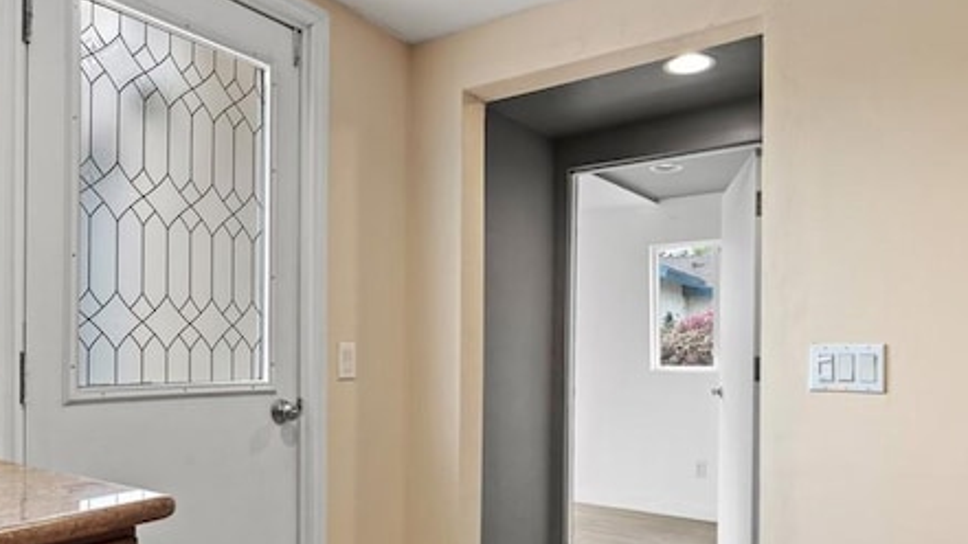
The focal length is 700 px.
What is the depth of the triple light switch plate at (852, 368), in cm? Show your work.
Opposite edges: (808, 368), (885, 368)
Real size ≈ 19.0 cm
Apparent size = 885 - 808 = 77 px
Distance = focal length · real size / apparent size = 700 · 19.0 / 77 = 172.7 cm
